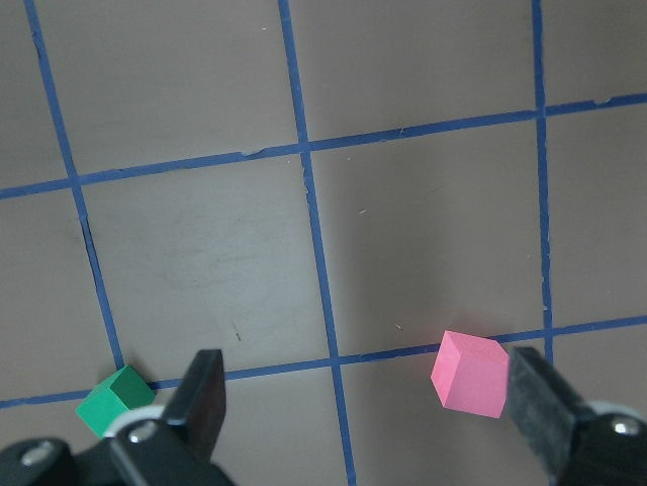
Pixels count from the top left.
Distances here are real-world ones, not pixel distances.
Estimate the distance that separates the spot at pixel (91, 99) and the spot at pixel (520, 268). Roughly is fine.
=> 47 centimeters
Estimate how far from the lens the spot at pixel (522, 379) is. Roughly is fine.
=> 13 centimeters
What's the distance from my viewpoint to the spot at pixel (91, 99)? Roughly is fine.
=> 46 centimeters
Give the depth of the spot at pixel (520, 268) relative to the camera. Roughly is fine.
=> 50 centimeters
